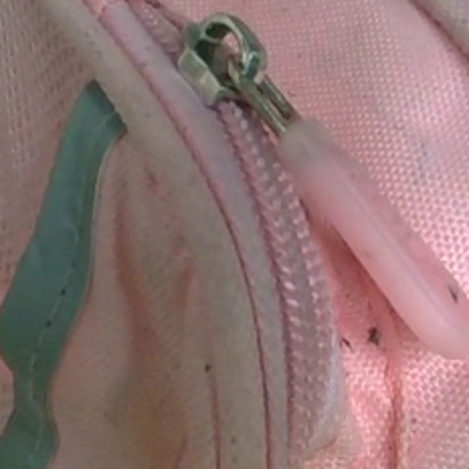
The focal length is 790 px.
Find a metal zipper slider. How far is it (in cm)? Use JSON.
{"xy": [223, 57], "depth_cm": 8.2}
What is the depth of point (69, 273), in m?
0.093
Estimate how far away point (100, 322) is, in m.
0.093
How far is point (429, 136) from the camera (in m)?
0.091
